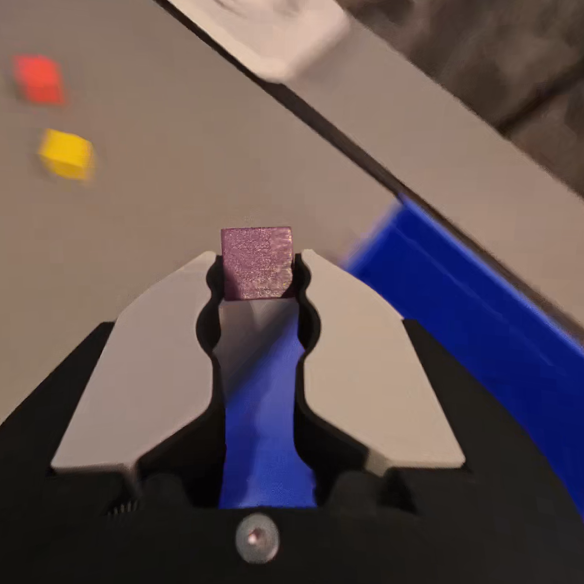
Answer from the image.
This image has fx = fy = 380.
How far would I have to move to get from the point at x=394, y=79 to the point at x=534, y=411 in a straight line in centimetres? Roughly is fine. Answer: 38 cm
Which one's nearer, the point at x=77, y=189 or the point at x=96, y=451? Answer: The point at x=96, y=451
What is the Euclidean distance between the point at x=326, y=561 and the point at x=77, y=189 in centimetres? Roughly is fine. Answer: 33 cm
